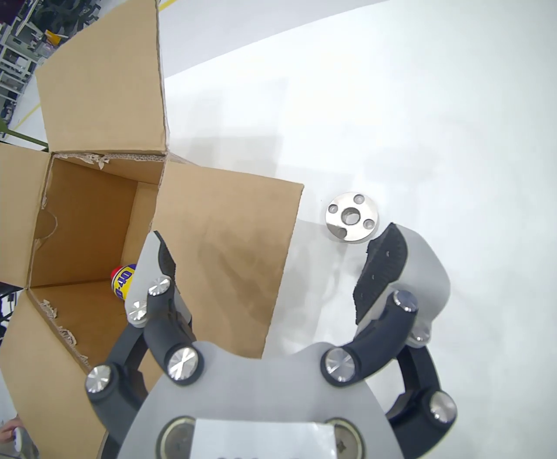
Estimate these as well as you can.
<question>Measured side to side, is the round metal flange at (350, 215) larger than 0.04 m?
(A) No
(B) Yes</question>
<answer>B</answer>
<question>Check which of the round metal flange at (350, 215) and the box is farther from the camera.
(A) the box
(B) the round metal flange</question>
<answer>A</answer>
